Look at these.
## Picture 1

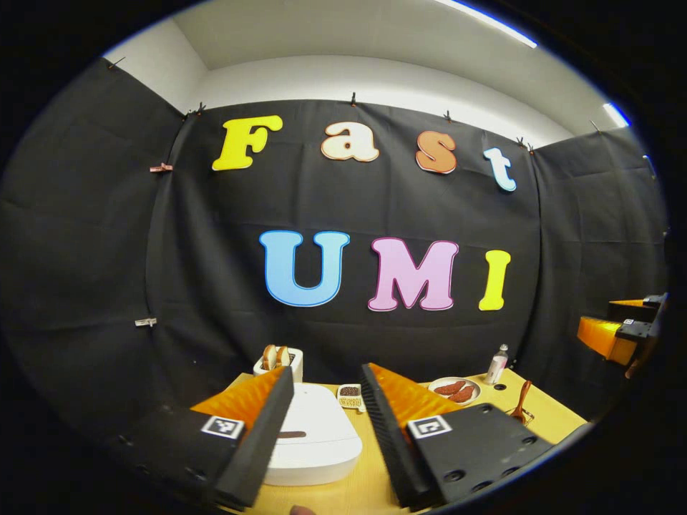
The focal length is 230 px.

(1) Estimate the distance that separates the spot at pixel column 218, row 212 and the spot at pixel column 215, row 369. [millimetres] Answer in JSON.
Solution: {"estimate_mm": 742}
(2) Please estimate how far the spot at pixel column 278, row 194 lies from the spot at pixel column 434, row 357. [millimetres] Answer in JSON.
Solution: {"estimate_mm": 970}
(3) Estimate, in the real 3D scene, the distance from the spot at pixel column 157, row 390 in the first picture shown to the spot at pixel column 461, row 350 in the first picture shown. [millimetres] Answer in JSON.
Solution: {"estimate_mm": 1365}
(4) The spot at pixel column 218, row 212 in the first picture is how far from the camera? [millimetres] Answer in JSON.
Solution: {"estimate_mm": 777}
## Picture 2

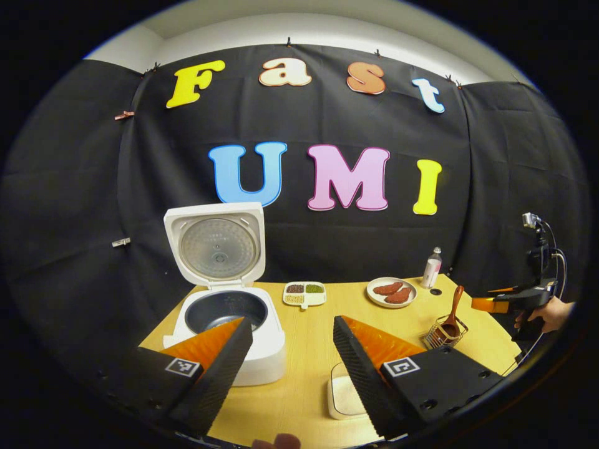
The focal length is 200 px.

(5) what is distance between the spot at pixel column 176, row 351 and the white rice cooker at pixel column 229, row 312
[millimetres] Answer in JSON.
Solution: {"estimate_mm": 472}
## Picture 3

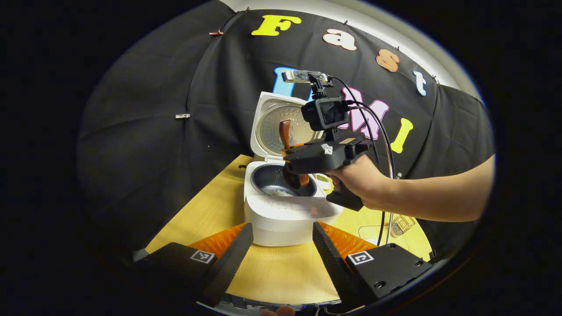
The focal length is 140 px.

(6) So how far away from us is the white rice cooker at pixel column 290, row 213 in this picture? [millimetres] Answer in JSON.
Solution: {"estimate_mm": 250}
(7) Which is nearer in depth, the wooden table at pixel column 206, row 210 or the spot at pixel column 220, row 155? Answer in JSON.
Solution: {"estimate": "wooden table at pixel column 206, row 210"}
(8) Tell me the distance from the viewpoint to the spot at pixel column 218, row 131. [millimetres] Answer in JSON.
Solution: {"estimate_mm": 801}
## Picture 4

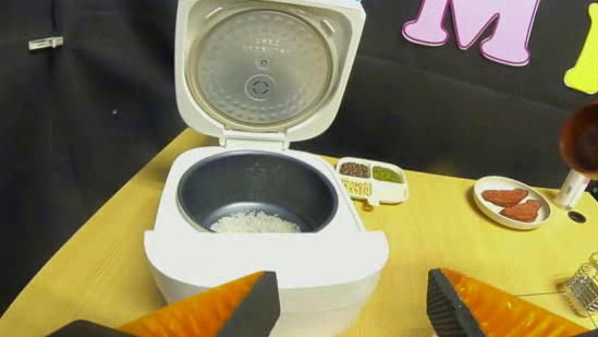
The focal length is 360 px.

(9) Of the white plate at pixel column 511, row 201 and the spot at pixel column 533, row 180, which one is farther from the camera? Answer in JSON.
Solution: {"estimate": "spot at pixel column 533, row 180"}
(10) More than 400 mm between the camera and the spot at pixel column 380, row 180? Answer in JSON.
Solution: {"estimate": true}
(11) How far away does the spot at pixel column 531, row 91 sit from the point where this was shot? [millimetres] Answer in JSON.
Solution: {"estimate_mm": 754}
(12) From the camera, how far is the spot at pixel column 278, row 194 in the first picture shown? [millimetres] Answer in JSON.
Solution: {"estimate_mm": 803}
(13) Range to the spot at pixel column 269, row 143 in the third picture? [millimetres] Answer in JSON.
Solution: {"estimate_mm": 468}
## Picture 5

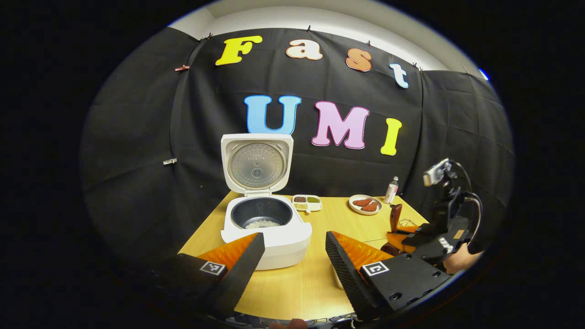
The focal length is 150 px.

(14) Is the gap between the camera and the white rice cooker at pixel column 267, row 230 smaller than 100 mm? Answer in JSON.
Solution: {"estimate": false}
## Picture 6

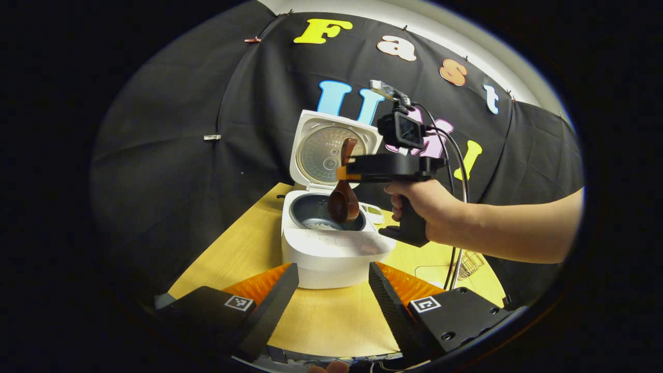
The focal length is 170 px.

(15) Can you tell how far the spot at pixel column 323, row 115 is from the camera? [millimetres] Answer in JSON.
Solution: {"estimate_mm": 372}
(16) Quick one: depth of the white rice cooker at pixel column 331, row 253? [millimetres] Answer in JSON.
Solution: {"estimate_mm": 253}
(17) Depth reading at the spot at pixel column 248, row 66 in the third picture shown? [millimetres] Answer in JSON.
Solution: {"estimate_mm": 625}
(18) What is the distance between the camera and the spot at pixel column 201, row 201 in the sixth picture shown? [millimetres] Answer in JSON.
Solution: {"estimate_mm": 717}
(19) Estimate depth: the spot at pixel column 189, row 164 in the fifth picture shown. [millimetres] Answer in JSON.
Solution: {"estimate_mm": 798}
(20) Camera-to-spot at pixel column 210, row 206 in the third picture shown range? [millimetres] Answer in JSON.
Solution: {"estimate_mm": 403}
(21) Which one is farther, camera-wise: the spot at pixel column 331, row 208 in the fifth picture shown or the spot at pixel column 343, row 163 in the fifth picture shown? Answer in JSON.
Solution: {"estimate": "spot at pixel column 343, row 163 in the fifth picture shown"}
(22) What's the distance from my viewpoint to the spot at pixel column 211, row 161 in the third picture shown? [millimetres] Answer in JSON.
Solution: {"estimate_mm": 889}
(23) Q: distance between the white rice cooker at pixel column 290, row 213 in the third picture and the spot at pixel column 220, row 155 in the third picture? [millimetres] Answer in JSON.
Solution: {"estimate_mm": 763}
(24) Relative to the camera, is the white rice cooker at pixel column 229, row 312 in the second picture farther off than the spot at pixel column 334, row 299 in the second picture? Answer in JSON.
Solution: {"estimate": false}
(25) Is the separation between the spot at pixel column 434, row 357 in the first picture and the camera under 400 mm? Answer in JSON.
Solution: {"estimate": false}
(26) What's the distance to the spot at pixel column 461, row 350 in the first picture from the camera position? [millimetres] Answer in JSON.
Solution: {"estimate_mm": 830}
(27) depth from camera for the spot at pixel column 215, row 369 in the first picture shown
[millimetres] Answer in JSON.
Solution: {"estimate_mm": 737}
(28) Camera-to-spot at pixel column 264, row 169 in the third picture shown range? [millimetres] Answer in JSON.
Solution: {"estimate_mm": 465}
